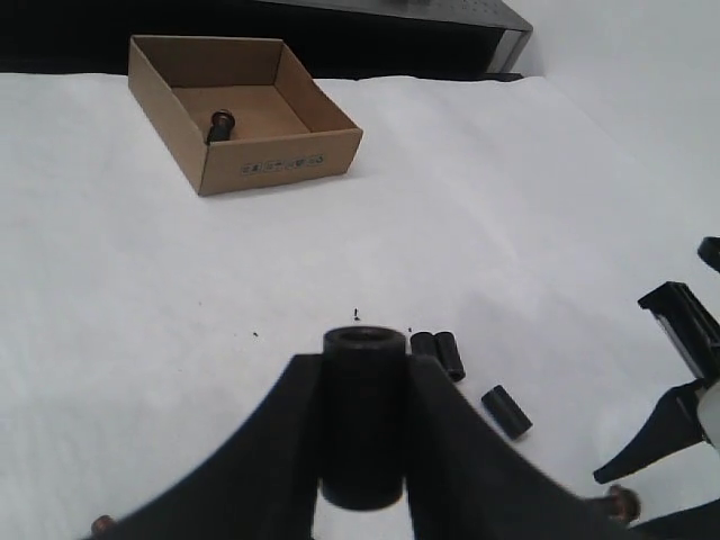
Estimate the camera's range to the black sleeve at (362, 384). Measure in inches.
4.1 in.
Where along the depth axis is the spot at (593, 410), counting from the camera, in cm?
41.9 cm.
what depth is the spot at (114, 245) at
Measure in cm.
36.9 cm.
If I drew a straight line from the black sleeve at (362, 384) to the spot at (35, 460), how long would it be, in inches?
9.3 in.
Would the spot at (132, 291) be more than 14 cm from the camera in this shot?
Yep.
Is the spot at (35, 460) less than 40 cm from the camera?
Yep.
